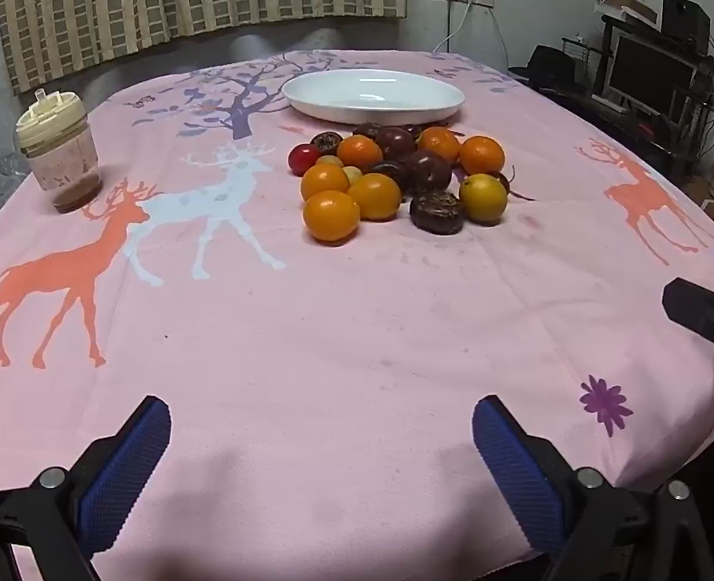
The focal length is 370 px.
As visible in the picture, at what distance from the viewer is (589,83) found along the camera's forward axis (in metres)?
1.20

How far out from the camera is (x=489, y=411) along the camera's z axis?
10.4 cm

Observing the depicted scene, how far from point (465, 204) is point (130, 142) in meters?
0.44

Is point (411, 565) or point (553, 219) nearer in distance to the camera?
point (411, 565)

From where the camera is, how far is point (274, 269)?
23.7 centimetres

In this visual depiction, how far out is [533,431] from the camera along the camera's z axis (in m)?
0.15

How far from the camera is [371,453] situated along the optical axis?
5.76 inches

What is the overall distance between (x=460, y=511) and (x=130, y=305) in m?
0.22

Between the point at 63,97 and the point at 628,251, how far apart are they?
0.57m

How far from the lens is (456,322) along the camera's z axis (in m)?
0.20

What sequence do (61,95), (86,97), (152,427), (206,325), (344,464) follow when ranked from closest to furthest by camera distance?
(152,427), (344,464), (206,325), (61,95), (86,97)

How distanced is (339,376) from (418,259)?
104 mm

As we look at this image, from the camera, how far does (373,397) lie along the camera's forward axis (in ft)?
0.55

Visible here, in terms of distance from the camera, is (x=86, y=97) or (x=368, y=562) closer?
(x=368, y=562)

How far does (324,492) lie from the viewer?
0.436 ft

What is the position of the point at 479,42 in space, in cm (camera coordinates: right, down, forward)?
(52.3, -99.9, 120.3)

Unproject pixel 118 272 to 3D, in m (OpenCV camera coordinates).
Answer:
(-0.175, -0.014, 0.233)

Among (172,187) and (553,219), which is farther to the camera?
(172,187)

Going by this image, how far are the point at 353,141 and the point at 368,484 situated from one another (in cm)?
28.0

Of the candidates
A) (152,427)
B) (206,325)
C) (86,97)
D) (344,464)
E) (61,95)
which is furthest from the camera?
(86,97)

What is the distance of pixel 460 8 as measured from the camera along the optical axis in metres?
1.10

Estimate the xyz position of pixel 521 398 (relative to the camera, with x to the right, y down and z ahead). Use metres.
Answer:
(0.080, 0.051, 0.160)

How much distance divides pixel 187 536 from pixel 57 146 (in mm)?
360
